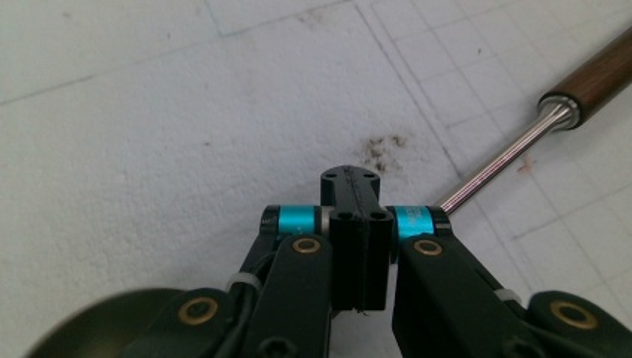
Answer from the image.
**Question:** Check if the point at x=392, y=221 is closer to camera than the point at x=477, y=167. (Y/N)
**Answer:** Y.

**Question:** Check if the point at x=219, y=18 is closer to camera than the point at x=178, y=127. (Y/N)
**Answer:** N.

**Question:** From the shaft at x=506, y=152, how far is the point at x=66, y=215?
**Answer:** Approximately 0.159 m.

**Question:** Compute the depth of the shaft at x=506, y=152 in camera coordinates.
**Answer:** Approximately 0.118 m.

